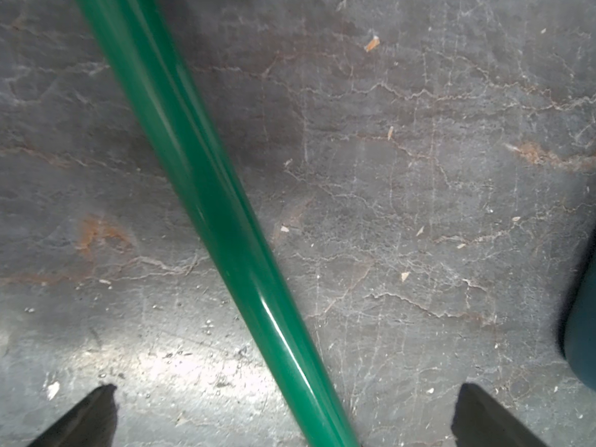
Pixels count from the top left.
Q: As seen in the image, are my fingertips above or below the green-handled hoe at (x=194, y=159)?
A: below
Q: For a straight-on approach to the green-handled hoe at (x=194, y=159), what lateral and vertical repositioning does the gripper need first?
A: left by 29 millimetres and up by 54 millimetres
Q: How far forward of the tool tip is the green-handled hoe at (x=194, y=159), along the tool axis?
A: 45 millimetres
